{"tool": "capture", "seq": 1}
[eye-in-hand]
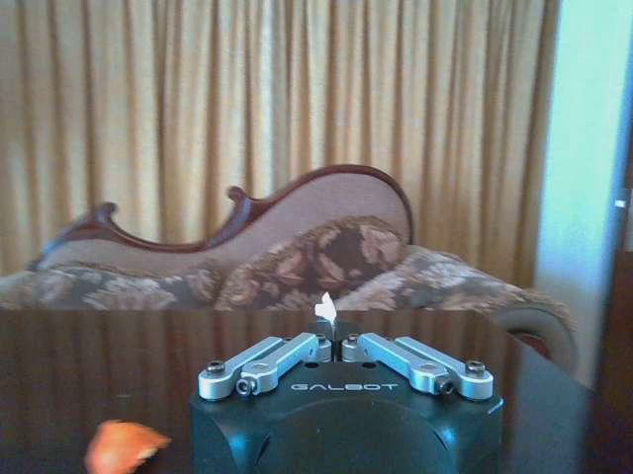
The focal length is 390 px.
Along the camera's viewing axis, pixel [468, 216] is 7.6 ft out.
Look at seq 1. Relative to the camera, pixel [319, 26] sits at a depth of 7.0 ft.
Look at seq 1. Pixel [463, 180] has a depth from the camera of 7.7 ft.
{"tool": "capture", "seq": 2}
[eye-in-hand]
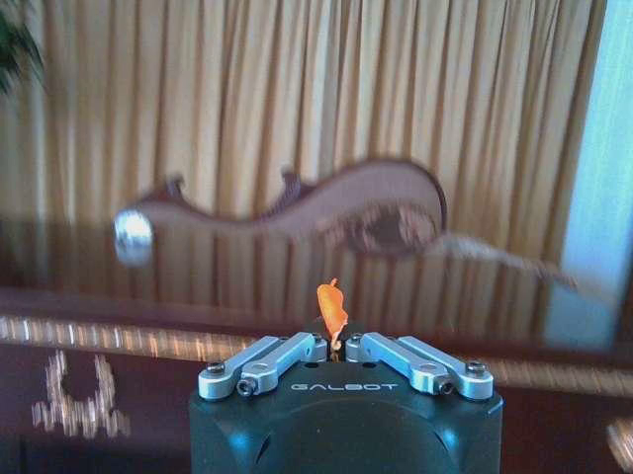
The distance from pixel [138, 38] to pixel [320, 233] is 5.7 ft.
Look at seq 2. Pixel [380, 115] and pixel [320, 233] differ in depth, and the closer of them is pixel [320, 233].
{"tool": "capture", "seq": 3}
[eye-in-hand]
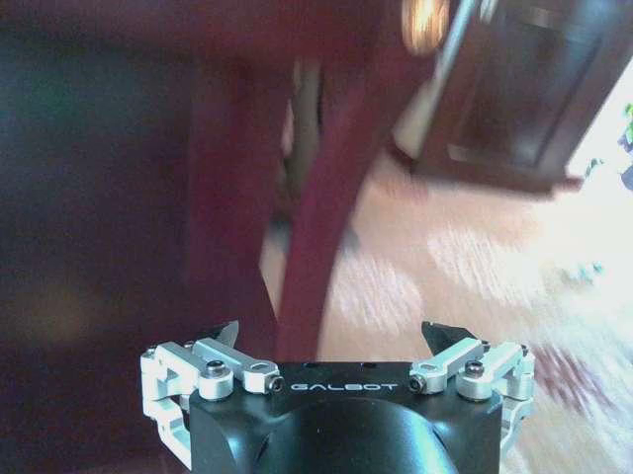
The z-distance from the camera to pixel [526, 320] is 4.0 ft.
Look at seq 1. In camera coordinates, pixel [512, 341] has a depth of 1.6 ft.
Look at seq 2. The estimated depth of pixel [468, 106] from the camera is 7.9 ft.
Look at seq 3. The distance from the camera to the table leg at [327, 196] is 1.5 ft.
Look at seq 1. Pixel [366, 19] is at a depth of 7.2 ft.
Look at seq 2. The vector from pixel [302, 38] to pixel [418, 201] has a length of 4.2 ft.
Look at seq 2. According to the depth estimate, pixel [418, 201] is 6.2 ft from the camera.
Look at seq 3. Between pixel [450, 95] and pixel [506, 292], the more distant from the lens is pixel [450, 95].
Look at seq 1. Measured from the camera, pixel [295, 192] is 5.7 ft away.
